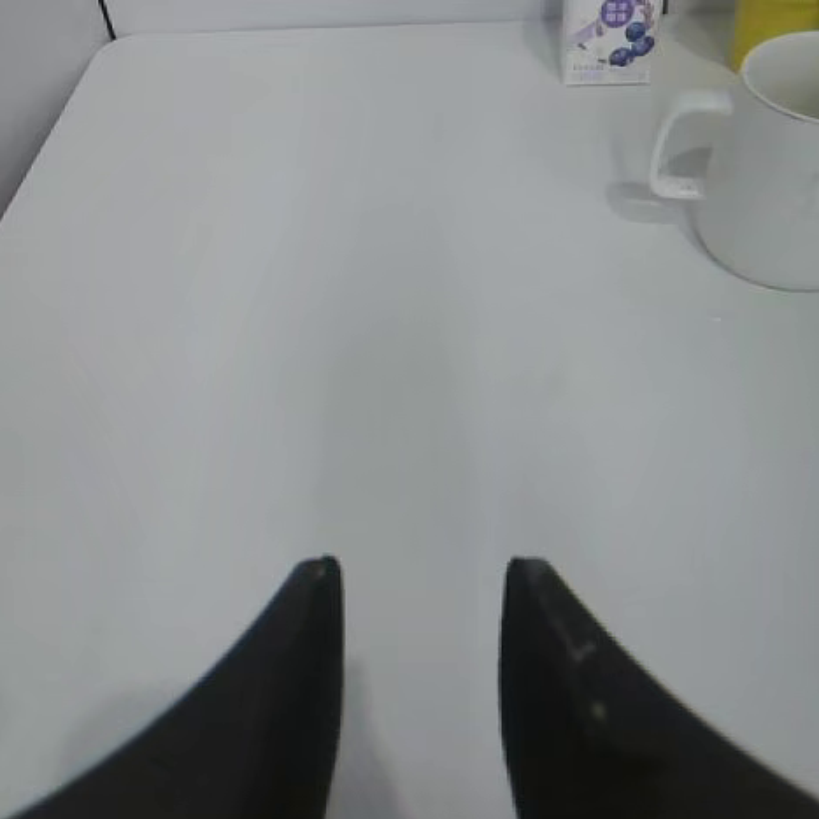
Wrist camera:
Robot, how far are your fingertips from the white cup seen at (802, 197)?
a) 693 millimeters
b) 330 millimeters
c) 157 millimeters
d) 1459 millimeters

b

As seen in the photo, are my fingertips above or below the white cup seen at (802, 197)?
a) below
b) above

a

